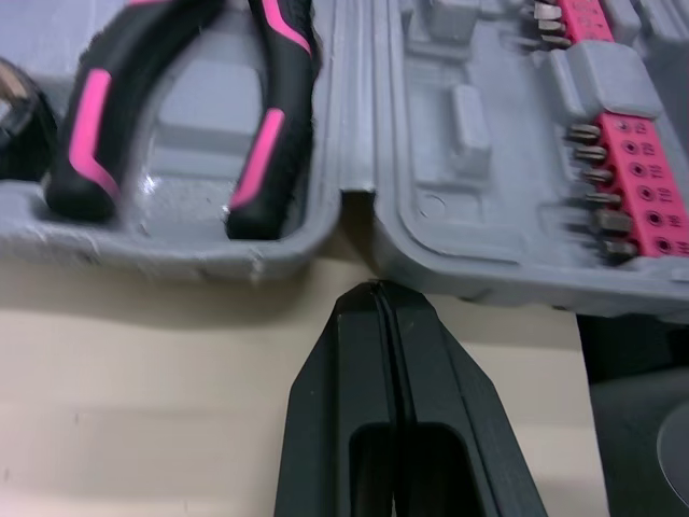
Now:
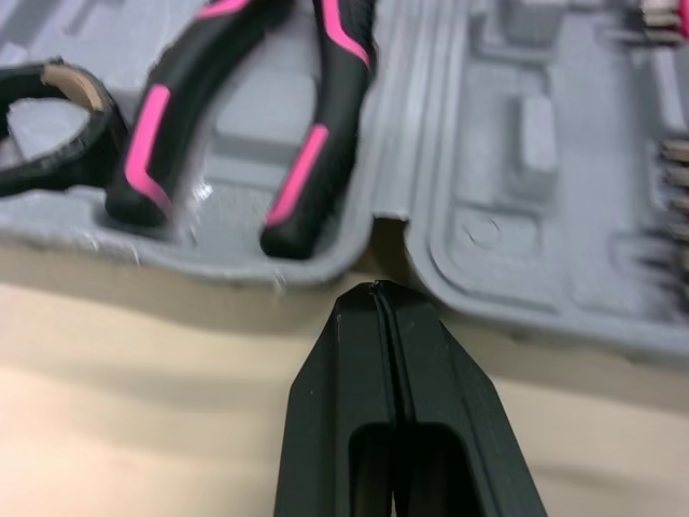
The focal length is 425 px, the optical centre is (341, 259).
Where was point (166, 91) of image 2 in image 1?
moved
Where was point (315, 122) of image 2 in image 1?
moved
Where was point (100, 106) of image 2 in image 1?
moved
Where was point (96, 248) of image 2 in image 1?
moved
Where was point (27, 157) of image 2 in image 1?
out of view
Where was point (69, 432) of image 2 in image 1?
out of view
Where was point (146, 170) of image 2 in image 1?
moved
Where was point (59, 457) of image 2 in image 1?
out of view
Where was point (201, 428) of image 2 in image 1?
out of view
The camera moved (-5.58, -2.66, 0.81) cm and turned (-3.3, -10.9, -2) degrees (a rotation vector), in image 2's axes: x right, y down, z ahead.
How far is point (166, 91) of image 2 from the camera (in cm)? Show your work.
Same point in image 1: it moved, so can't triangulate
Depth by eye ≈ 9.9 cm
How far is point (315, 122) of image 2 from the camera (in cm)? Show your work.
Same point in image 1: it moved, so can't triangulate
Depth by eye ≈ 9.9 cm
